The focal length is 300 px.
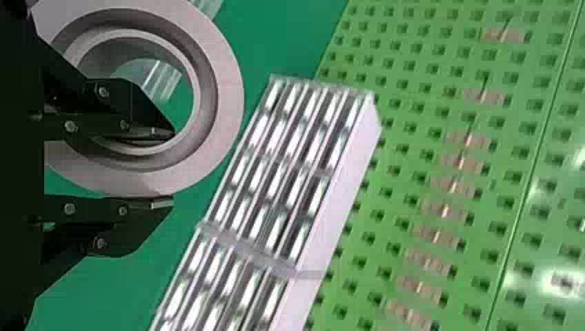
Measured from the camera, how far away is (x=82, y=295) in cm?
40.9

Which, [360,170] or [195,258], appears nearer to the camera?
[195,258]

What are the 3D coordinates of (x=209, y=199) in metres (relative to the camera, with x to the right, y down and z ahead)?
(-0.163, 0.060, 0.575)

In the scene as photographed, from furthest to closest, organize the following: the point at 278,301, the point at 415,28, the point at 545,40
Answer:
the point at 415,28 > the point at 545,40 > the point at 278,301

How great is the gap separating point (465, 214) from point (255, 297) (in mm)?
397

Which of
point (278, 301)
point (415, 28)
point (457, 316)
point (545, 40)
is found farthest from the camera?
point (415, 28)

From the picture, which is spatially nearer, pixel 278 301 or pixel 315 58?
pixel 278 301

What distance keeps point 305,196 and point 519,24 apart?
58.0 cm

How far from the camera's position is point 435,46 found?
2.199ft

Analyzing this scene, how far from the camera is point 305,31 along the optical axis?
0.685 m

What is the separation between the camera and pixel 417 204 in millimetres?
576

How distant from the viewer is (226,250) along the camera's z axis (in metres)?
0.520

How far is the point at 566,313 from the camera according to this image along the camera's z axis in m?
0.446

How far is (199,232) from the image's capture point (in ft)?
1.827

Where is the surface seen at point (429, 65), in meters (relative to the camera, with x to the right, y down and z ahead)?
(0.303, -0.229, 0.660)

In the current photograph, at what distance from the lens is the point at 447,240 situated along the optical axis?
0.536m

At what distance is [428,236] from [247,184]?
0.349m

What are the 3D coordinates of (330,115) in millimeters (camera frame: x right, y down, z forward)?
(65, -95, 532)

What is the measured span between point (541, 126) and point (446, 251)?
11.38 inches

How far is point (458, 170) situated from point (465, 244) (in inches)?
5.47

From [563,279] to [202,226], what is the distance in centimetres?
60.4

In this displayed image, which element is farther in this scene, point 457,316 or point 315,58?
point 315,58

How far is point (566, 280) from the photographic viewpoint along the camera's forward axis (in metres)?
0.458
